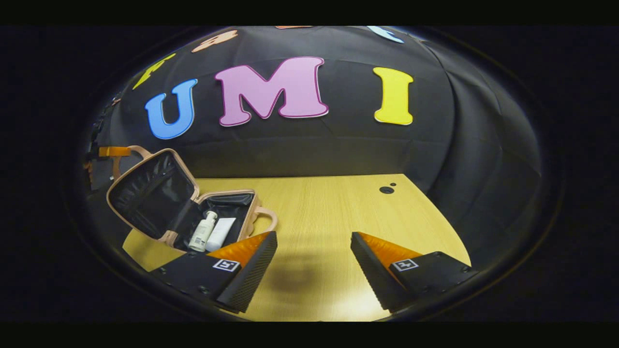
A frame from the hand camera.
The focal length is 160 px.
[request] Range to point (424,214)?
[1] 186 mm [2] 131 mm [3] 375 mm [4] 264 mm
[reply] 3
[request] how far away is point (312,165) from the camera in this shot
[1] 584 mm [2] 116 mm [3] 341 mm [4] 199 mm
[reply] 1
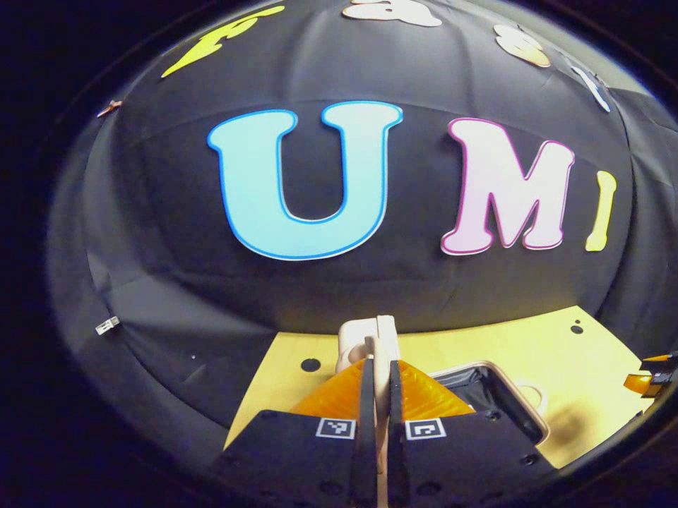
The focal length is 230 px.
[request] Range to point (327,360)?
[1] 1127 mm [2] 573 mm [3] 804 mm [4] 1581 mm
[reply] 2
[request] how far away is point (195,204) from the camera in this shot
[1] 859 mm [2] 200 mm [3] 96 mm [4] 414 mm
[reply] 4
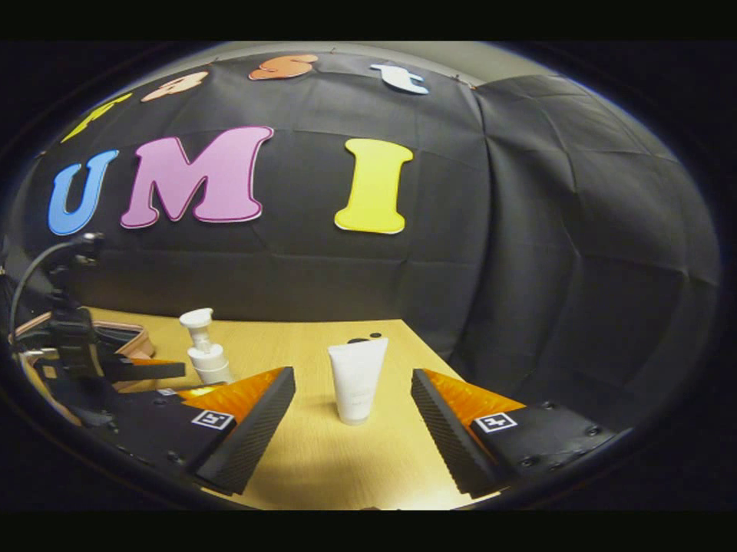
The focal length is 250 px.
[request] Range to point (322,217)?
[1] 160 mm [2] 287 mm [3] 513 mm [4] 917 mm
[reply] 3
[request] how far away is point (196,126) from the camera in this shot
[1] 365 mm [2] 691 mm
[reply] 1
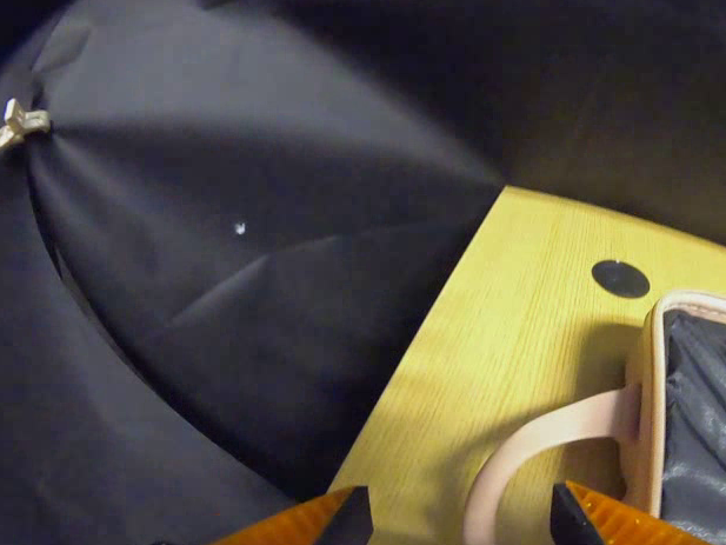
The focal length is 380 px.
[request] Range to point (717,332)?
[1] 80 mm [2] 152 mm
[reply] 2
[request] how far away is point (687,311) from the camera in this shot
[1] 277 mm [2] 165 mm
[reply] 2
